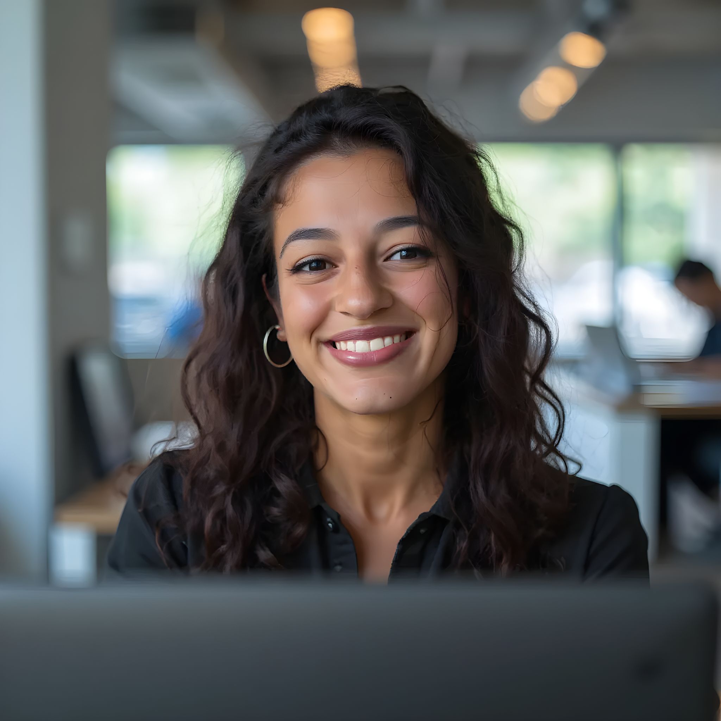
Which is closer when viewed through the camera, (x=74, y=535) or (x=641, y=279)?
(x=74, y=535)

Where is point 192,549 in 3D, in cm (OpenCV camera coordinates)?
(-25, 28, 122)

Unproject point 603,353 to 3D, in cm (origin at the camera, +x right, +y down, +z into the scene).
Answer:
(126, -3, 421)

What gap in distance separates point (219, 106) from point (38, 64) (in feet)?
16.1

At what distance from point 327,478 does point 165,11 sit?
4.65 m

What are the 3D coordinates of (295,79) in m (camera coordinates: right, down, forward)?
(-0.63, -2.71, 7.84)

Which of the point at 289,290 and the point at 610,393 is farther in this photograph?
the point at 610,393

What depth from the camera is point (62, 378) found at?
8.03ft

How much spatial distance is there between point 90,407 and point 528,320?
1.61 m

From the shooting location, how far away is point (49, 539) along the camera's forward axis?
2344mm

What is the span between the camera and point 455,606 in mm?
440

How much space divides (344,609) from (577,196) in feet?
25.5

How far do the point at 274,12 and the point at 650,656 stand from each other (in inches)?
239

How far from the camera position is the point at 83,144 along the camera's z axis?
259 cm

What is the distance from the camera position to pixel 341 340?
1167 millimetres

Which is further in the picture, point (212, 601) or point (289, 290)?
point (289, 290)

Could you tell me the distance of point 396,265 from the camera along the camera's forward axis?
1146mm

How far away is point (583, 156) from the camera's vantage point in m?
7.72

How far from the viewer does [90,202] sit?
265cm

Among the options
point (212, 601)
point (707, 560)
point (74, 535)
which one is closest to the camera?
point (212, 601)

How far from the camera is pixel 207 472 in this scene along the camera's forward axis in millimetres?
1263

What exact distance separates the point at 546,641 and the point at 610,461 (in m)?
3.43

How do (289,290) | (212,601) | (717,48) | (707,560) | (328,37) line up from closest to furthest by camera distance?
(212,601) < (289,290) < (707,560) < (328,37) < (717,48)
